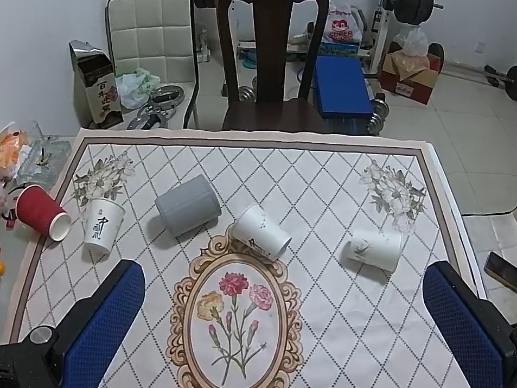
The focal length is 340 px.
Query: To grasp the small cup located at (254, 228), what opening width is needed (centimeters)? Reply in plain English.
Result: I'd say 6.0 cm.
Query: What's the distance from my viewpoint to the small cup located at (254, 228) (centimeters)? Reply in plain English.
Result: Estimated at 54.9 cm.
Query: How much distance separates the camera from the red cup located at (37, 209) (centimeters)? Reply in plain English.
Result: Somewhere near 51.9 cm.
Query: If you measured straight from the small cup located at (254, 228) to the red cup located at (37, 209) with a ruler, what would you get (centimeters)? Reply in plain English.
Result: ~43.2 cm
